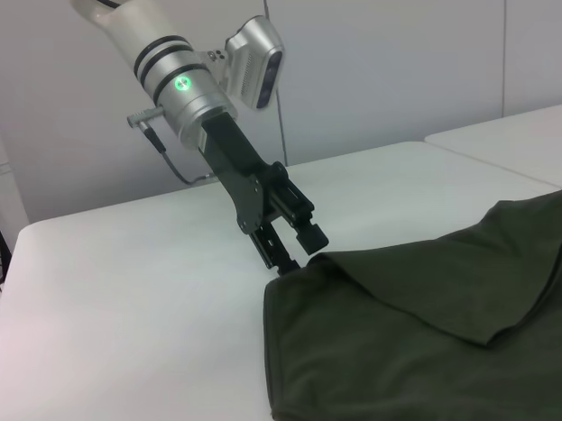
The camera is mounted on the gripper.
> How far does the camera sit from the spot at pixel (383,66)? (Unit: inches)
33.5
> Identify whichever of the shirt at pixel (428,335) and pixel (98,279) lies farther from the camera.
pixel (98,279)
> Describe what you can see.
A white and silver robot arm with a black gripper reaches down to the edge of a dark green piece of fabric lying on a white surface.
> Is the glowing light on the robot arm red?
No, it's green.
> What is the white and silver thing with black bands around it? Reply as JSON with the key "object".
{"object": "robot arm"}
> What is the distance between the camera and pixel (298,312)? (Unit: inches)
16.7
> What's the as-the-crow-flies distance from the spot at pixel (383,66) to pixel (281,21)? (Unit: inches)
7.0
